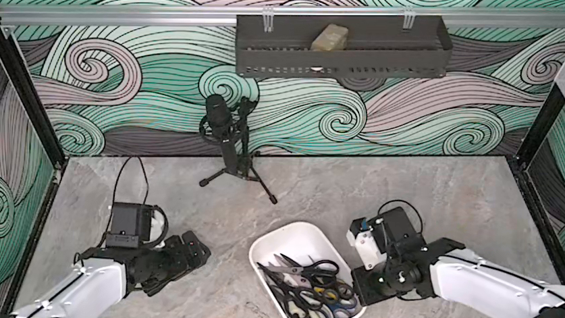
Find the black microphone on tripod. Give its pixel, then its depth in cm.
(226, 120), 98.2 cm
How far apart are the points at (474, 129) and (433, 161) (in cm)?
13.8
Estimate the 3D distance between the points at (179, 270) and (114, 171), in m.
0.474
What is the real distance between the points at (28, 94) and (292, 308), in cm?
74.8
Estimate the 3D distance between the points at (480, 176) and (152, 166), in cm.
81.1
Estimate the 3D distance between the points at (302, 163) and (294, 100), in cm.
16.5
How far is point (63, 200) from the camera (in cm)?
115.1
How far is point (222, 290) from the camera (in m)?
0.998
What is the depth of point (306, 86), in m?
1.128
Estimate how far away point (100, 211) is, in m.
1.129
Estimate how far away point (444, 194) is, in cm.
116.4
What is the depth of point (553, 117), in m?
1.155
